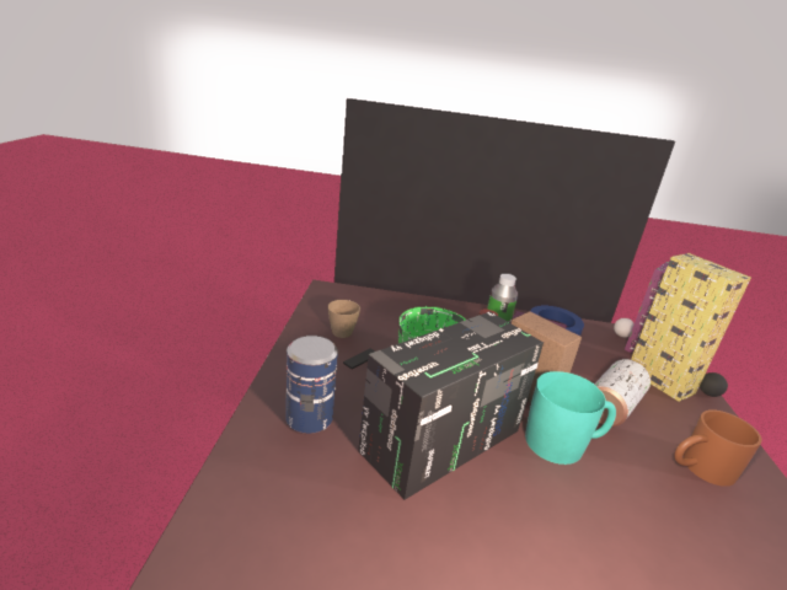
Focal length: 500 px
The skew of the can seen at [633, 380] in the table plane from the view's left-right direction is 49°.
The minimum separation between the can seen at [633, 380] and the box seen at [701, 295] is 6.2 cm.
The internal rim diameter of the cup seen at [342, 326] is 5.6 cm.
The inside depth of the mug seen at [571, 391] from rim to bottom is 9.2 cm.
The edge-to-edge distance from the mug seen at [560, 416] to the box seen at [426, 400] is 0.6 cm.
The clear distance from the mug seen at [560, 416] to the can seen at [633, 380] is 4.5 cm.
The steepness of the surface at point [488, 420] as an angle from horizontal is 90°.
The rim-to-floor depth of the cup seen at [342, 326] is 5.1 cm.
